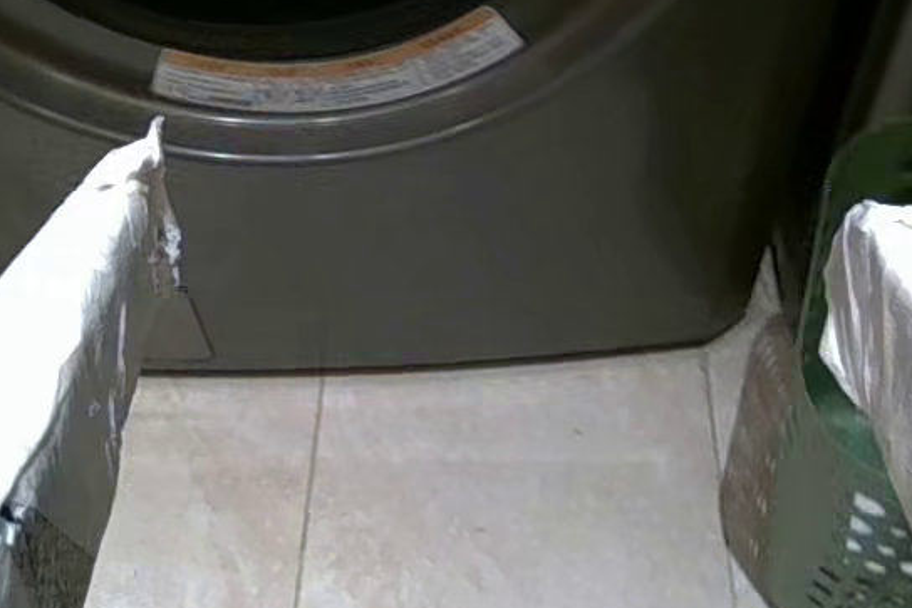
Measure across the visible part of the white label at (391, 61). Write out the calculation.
Physical size ≈ 24.8 cm
Edges: (157, 93), (526, 43)
Apparent size = √((526 − 157)² + (93 − 43)²) = 372 px
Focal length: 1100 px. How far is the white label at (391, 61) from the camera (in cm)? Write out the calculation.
Distance = focal length × physical size ÷ apparent size = 1100 × 24.8 ÷ 372 = 73.3 cm
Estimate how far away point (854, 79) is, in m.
0.731
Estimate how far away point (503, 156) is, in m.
0.746
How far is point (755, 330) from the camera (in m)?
0.972
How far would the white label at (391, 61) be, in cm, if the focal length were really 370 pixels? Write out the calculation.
Distance = focal length × physical size ÷ apparent size = 370 × 24.8 ÷ 372 = 24.7 cm
